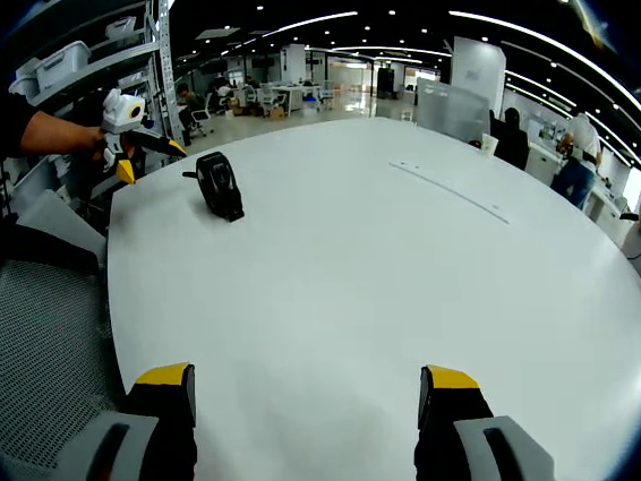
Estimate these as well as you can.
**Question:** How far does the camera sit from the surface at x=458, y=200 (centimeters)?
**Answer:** 39.2 centimeters

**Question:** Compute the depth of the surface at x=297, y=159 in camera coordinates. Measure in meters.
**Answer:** 0.511 meters

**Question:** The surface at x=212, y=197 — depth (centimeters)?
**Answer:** 33.9 centimeters

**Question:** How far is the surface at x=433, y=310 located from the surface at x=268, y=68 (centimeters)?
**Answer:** 670.9 centimeters

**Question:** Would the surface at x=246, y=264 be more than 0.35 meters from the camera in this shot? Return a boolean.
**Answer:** false

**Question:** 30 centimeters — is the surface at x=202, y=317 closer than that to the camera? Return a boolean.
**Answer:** true

